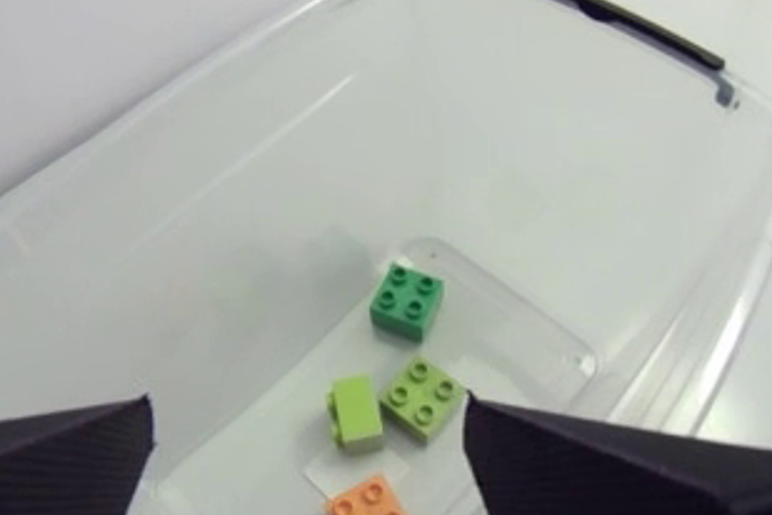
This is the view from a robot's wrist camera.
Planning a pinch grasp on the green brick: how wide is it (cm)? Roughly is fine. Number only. 4
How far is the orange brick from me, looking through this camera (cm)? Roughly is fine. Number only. 24
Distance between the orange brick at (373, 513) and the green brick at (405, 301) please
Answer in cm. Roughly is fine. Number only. 11
